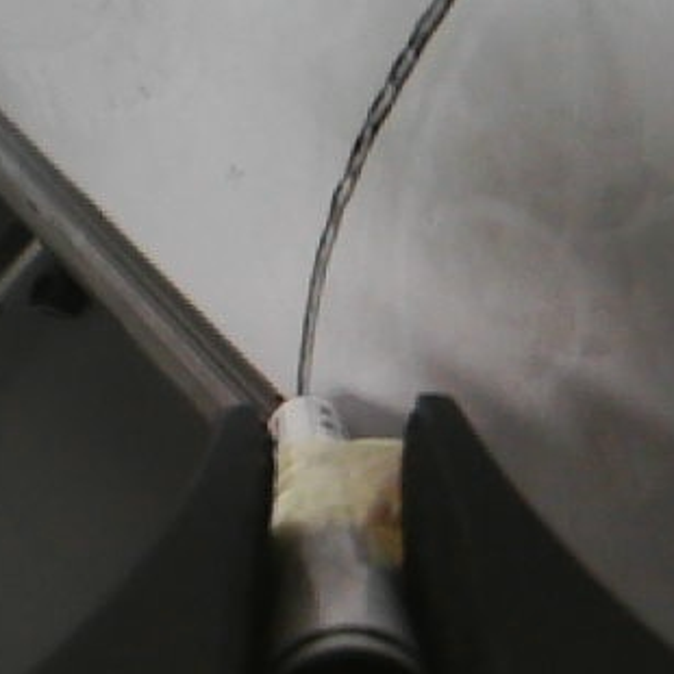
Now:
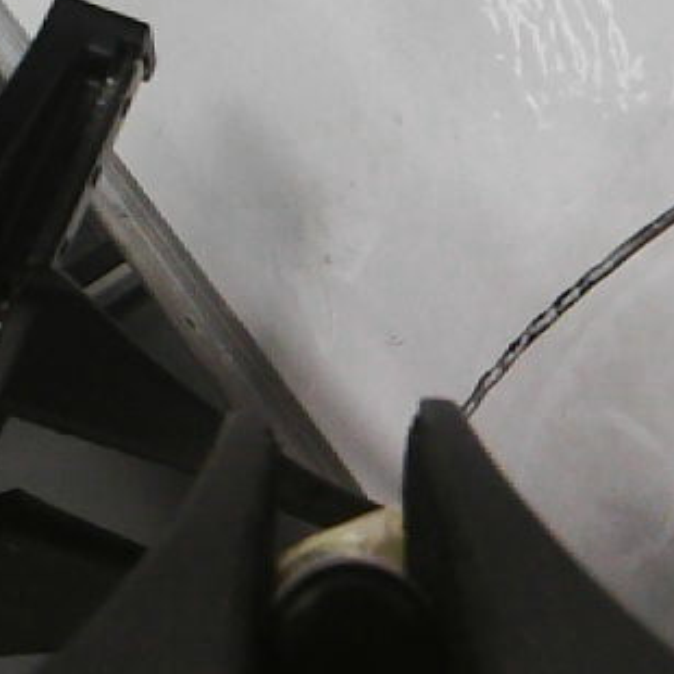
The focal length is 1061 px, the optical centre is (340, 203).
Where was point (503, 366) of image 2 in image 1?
[353, 173]
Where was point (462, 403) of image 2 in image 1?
[319, 230]
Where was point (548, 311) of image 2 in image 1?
[386, 89]
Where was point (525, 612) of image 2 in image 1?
on the gripper
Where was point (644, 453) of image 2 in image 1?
[530, 243]
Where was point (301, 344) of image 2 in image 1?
[143, 202]
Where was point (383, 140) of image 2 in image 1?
out of view
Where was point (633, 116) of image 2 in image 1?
out of view
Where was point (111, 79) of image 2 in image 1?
moved
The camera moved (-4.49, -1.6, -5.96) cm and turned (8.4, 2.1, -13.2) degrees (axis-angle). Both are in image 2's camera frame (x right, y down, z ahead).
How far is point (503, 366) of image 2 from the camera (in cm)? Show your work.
Same point in image 1: (353, 173)
Lens distortion: small
With the camera's turn undone = (353, 173) rotated by (-8.4, -2.1, 13.2) degrees = (303, 327)
Parallax in x = 303 - 503 = -200 px
Pixels from centre = 303 - 340 = -37 px
Depth = (focal length * move right - pixels from centre * move ahead) / parallax = (1061 * (-4.49) - (-37) * (-5.96)) / (-200) = (-4763.89 - 220.52) / (-200) = -4984.41 / (-200) = 24.9 cm
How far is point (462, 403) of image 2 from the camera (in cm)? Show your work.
Same point in image 1: (319, 230)
Lens distortion: small
With the camera's turn undone = (319, 230) rotated by (-8.4, -2.1, 13.2) degrees = (256, 376)
Parallax in x = 256 - 462 = -206 px
Pixels from centre = 256 - 340 = -84 px
Depth = (focal length * move right - pixels from centre * move ahead) / parallax = (1061 * (-4.49) - (-84) * (-5.96)) / (-206) = (-4763.89 - 500.64) / (-206) = -5264.53 / (-206) = 25.6 cm
